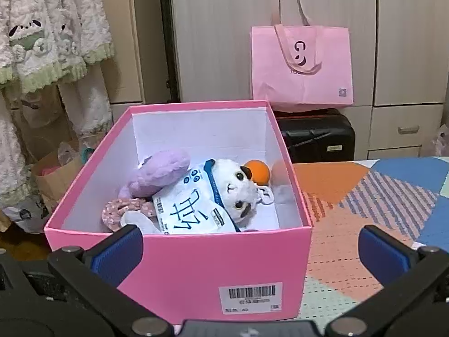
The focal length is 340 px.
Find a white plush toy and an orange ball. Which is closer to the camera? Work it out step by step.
White plush toy: pixel (216, 195), depth ≈ 34.6 cm
Orange ball: pixel (264, 174), depth ≈ 45.7 cm
Comparison: 34.6 < 45.7
Closer to the camera: white plush toy
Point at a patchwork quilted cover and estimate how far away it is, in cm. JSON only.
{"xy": [433, 201], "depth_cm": 42.3}
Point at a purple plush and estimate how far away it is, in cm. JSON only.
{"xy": [163, 168], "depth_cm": 33.8}
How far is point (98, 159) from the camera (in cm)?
34.9
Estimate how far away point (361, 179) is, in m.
0.493
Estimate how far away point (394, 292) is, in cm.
6.9
